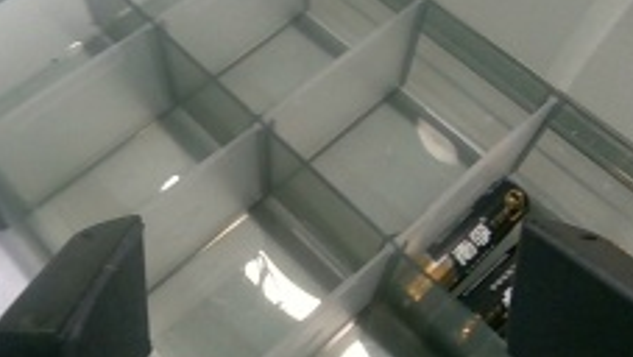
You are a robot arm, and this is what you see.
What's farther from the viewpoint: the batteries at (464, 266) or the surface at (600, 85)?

the surface at (600, 85)

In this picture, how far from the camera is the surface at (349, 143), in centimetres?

20.9 cm

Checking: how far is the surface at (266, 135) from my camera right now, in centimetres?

16.6 cm

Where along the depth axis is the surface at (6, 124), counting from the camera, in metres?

0.161 m

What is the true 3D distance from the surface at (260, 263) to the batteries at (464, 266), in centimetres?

6.1 cm

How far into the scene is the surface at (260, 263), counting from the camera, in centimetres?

18.7 cm

